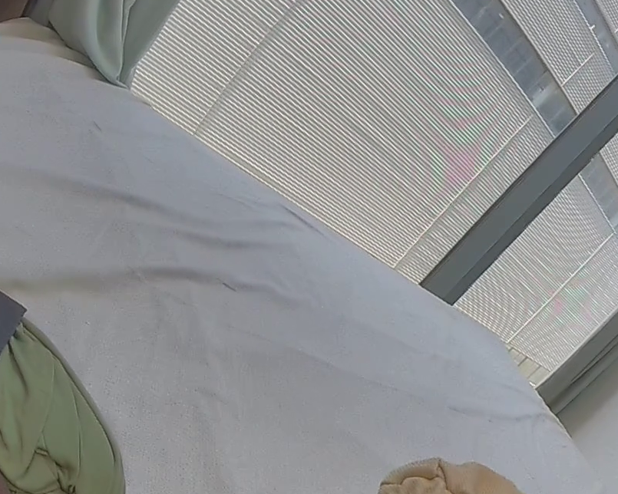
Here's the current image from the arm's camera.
- I wonder if the surface at (156, 109) is further away from the camera than the surface at (500, 186). Return a boolean.
- false
- distance camera the surface at (344, 74)
- 1.17 m
- How far back from the lens is the surface at (546, 368)?
- 1.81 m
